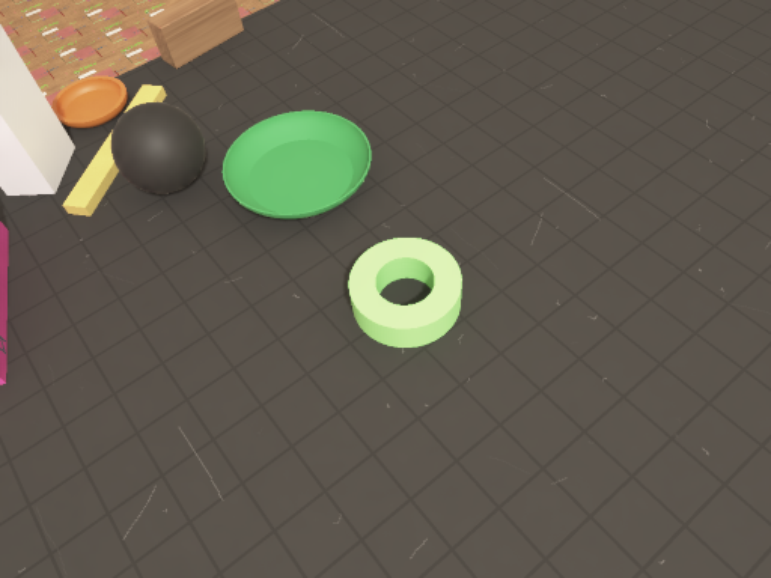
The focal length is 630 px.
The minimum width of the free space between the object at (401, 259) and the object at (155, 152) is 12.8 centimeters.
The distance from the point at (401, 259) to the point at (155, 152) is 16.1 centimeters.
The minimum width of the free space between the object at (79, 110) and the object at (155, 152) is 5.8 centimeters.
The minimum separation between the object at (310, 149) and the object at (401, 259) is 4.4 centimeters.
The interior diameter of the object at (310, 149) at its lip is 9.3 centimeters.
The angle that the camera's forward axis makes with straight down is 36°.
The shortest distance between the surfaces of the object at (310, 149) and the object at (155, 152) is 1.2 centimeters.
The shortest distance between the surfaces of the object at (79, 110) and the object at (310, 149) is 10.8 centimeters.
